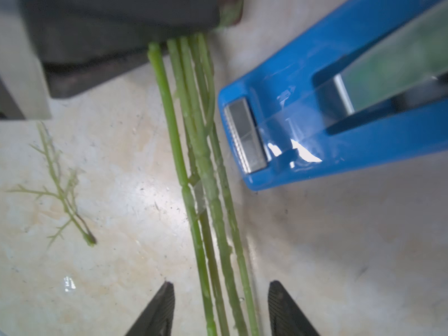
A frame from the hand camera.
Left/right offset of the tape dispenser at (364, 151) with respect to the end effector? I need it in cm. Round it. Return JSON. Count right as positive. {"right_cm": 5}
